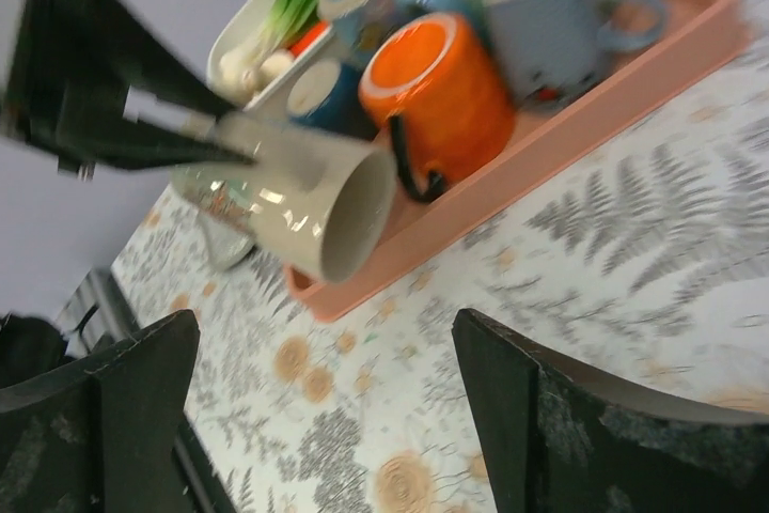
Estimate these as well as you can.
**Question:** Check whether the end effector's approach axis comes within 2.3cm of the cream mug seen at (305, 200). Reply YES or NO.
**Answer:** NO.

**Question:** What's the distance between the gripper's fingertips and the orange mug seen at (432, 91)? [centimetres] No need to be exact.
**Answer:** 20cm from the fingertips.

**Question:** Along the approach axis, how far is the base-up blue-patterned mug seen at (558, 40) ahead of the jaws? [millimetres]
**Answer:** 198mm more.

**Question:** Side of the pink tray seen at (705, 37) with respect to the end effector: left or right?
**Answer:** Right, no doubt.

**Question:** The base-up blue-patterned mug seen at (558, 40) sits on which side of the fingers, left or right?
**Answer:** The base-up blue-patterned mug seen at (558, 40)? right.

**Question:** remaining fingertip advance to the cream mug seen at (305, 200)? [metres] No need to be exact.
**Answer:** The cream mug seen at (305, 200) is 0.10m ahead.

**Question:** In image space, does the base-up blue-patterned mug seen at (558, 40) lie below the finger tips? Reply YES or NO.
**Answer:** NO.

